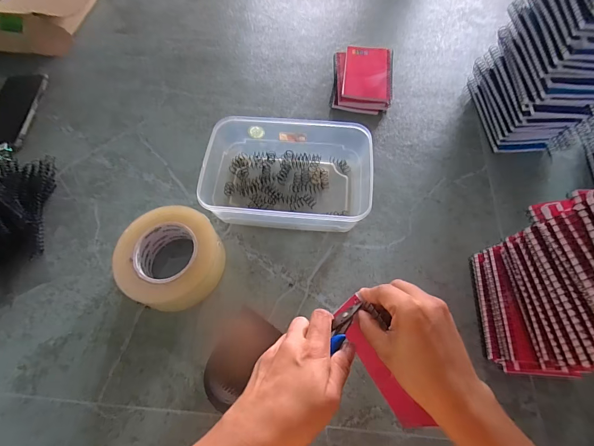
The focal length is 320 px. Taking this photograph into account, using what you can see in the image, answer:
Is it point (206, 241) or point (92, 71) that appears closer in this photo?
point (206, 241)

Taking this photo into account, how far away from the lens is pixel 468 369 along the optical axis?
0.24 m

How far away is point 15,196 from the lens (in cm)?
49.1

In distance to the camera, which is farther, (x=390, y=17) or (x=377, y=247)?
(x=390, y=17)

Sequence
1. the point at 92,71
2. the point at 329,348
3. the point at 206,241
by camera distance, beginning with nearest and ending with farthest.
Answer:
1. the point at 329,348
2. the point at 206,241
3. the point at 92,71

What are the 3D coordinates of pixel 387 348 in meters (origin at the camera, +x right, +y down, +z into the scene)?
(0.073, 0.100, 0.255)

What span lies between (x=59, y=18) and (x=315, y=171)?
64.4 centimetres

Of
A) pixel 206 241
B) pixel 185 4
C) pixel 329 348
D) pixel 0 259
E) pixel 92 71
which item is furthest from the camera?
pixel 185 4

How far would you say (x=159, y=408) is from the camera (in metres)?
0.38

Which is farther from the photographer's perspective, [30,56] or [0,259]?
[30,56]

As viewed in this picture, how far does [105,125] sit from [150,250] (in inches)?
11.62

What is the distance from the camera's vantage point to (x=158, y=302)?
38.6 cm

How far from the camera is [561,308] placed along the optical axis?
29.4cm

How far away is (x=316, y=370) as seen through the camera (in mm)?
255

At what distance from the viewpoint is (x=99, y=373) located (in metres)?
0.40

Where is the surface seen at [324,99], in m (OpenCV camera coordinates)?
(0.052, -0.230, 0.595)

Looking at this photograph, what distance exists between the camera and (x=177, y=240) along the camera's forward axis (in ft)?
1.52

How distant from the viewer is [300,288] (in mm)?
434

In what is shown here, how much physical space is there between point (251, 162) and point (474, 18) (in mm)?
602

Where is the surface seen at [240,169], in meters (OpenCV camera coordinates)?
(-0.092, -0.086, 0.514)

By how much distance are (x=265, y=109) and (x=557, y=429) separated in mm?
611

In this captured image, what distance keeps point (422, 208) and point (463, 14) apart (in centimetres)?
51.8

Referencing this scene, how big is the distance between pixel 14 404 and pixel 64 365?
6.5 cm
